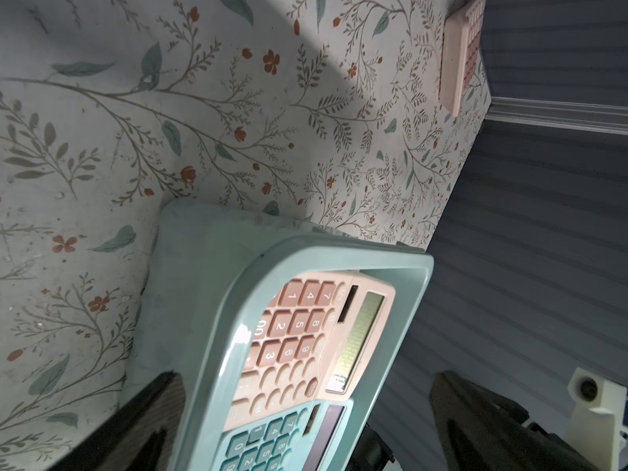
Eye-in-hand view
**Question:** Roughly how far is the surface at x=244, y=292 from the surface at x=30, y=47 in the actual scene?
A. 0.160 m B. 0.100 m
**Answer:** A

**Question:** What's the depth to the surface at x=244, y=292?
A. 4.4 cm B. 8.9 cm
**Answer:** B

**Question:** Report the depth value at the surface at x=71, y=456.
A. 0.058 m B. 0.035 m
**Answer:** A

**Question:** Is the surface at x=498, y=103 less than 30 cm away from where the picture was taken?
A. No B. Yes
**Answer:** A

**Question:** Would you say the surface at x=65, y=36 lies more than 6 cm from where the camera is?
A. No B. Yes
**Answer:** B

